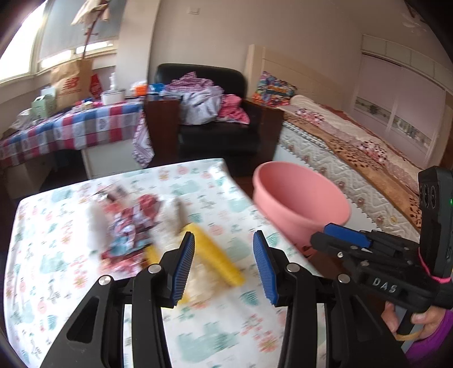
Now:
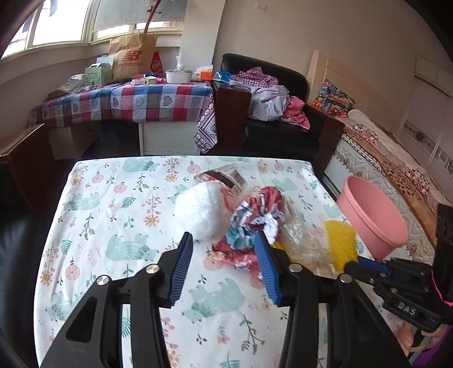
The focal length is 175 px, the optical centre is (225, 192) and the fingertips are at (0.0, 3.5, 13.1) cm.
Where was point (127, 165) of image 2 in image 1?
[54, 196]
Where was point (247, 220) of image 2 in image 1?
[118, 229]
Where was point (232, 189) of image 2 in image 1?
[115, 203]
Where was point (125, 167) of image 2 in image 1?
[53, 198]
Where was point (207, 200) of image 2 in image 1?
[84, 217]
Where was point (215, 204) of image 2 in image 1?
[91, 219]
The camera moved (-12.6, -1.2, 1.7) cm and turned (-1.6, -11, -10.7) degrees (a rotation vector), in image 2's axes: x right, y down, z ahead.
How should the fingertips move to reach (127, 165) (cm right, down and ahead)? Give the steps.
In image 1: (54, 196)
Lens distortion: too large to triangulate
Depth ≈ 27.5 cm
Right of the camera ≈ -17.5 cm
Down from the camera ≈ -4.9 cm
Offset = (right, down, depth) - fingertips = (-17.5, -4.9, 27.5) - (0.0, 3.5, 13.1) = (-17.5, -8.4, 14.4) cm
Between the fingers? no
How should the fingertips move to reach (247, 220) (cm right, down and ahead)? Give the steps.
In image 1: (118, 229)
Lens distortion: too large to triangulate
Depth ≈ 19.4 cm
Right of the camera = (x - centre x) * depth / focal length = (247 - 225) * 19.4 / 175 = 2.4 cm
Down from the camera = (y - centre y) * depth / focal length = (220 - 192) * 19.4 / 175 = 3.1 cm
Offset = (right, down, depth) - fingertips = (2.4, 3.1, 19.4) - (0.0, 3.5, 13.1) = (2.4, -0.4, 6.3) cm
Between the fingers? no
